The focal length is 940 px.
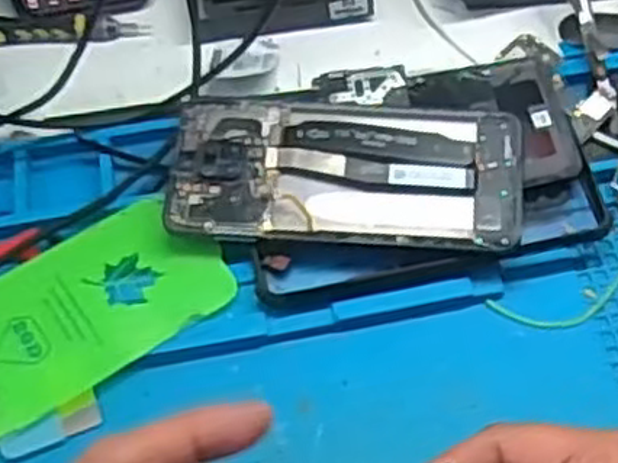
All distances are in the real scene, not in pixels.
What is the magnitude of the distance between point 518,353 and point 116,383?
17.7 centimetres

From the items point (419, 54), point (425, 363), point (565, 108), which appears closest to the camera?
point (425, 363)

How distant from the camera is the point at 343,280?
43.5 centimetres

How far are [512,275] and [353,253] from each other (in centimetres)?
7.7

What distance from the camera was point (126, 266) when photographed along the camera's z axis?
1.469 feet

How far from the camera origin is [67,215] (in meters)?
0.471

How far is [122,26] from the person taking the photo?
54.9cm

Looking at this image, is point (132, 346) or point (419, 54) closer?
point (132, 346)

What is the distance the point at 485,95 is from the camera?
0.473 meters

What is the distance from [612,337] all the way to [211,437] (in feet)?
0.692

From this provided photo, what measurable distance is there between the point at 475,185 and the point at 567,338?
0.083 metres

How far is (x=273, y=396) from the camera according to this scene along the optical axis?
1.350 ft

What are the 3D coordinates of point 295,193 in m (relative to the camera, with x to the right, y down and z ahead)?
(-0.006, -0.017, 0.441)

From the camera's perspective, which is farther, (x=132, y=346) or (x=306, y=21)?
(x=306, y=21)

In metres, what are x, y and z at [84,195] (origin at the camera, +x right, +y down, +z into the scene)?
(-0.107, -0.017, 0.478)

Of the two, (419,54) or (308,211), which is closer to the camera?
(308,211)

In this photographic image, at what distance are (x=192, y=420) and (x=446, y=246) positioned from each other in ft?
0.563

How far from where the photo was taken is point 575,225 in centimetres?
45.6

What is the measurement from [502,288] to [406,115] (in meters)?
0.097

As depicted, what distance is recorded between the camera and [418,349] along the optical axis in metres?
0.420

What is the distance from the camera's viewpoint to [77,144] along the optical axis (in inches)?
19.47

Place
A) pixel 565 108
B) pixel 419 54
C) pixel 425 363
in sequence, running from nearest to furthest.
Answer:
1. pixel 425 363
2. pixel 565 108
3. pixel 419 54

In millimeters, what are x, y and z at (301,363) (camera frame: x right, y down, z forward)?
(-3, 59, 422)
